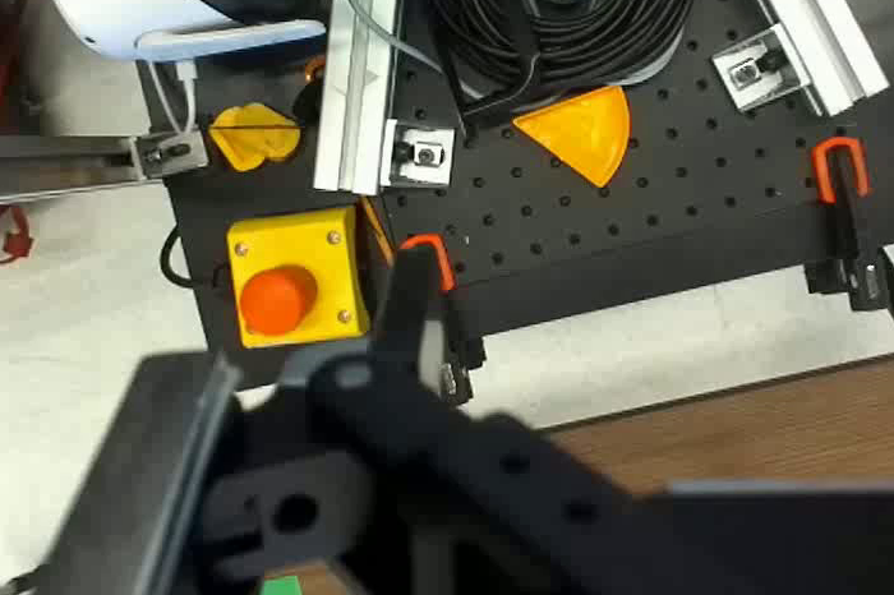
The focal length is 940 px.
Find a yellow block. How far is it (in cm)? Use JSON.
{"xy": [305, 239], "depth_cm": 56.8}
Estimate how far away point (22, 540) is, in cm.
141.4
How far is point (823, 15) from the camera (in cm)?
55.5
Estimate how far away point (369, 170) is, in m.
0.571
